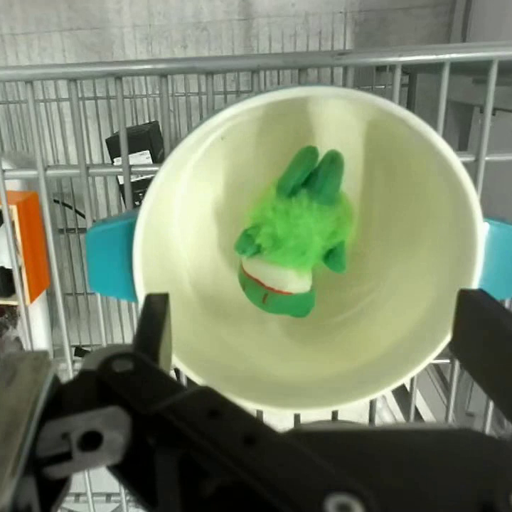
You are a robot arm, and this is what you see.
What's your best estimate of how long the toy is? 6.4 centimeters.
Tell me if the toy is wider than 3 centimeters. Return a boolean. True
Tell me how far into the scene the pot sits, measured from the camera. 21.9 centimeters.
Distance between the pot at [336, 377] and the toy at [299, 235] please 6.2 centimeters.
